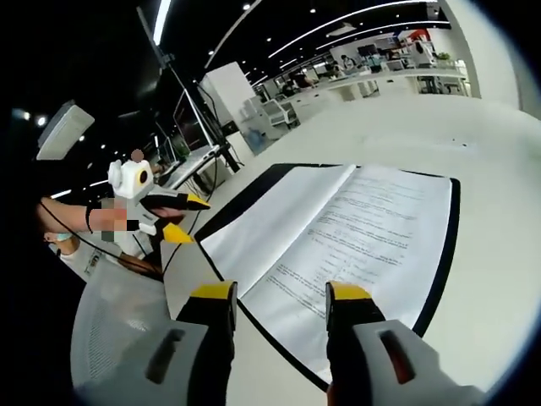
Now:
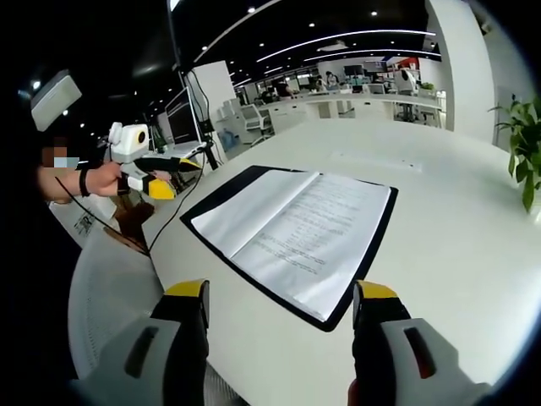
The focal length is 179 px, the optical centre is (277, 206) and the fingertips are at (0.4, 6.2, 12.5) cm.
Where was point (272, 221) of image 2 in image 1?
[295, 244]
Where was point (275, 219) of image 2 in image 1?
[299, 242]
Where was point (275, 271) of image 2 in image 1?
[298, 326]
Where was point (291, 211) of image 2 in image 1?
[321, 229]
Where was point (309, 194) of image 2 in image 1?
[345, 200]
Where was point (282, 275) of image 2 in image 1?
[307, 334]
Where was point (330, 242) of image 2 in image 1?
[380, 279]
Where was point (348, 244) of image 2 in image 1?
[409, 277]
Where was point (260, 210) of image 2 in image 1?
[281, 226]
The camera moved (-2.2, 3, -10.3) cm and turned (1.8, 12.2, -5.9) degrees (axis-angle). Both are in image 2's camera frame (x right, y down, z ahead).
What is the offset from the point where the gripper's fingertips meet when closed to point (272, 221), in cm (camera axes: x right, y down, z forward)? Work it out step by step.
Same point in image 1: (295, 244)
Lens distortion: small
Without the rotation = (295, 244) rotated by (-1.8, -12.2, 5.9) degrees = (252, 250)
Parallax in y = 250 − 221 = 29 px
Pixels from centre = 250 − 206 = 44 px
Depth = (focal length × move down − pixels from centre × move ahead) ÷ parallax = (179 × 3 − 44 × (-10.3)) ÷ 29 = (537 − (-453.2)) ÷ 29 = 990.2 ÷ 29 = 34.1 cm
Right of the camera = (x − centre x) × depth ÷ focal length = (272 − 277) × 34.1 ÷ 179 = -1.0 cm
Down from the camera = (y − centre y) × depth ÷ focal length = (221 − 206) × 34.1 ÷ 179 = 2.9 cm
Offset = (right, down, depth) − fingertips = (-1.0, 2.9, 34.1) − (0.4, 6.2, 12.5) = (-1.4, -3.3, 21.6) cm
Would closing now pinch that exact spot? no
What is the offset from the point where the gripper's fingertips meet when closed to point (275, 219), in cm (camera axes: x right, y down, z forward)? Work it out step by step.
Same point in image 1: (299, 242)
Lens distortion: small
Without the rotation = (299, 242) rotated by (-1.8, -12.2, 5.9) degrees = (257, 248)
Parallax in y = 248 − 219 = 29 px
Pixels from centre = 248 − 206 = 42 px
Depth = (focal length × move down − pixels from centre × move ahead) ÷ parallax = (179 × 3 − 42 × (-10.3)) ÷ 29 = (537 − (-432.6)) ÷ 29 = 969.6 ÷ 29 = 33.4 cm
Right of the camera = (x − centre x) × depth ÷ focal length = (275 − 277) × 33.4 ÷ 179 = -0.4 cm
Down from the camera = (y − centre y) × depth ÷ focal length = (219 − 206) × 33.4 ÷ 179 = 2.4 cm
Offset = (right, down, depth) − fingertips = (-0.4, 2.4, 33.4) − (0.4, 6.2, 12.5) = (-0.8, -3.8, 20.9) cm
Would closing now pinch that exact spot? no
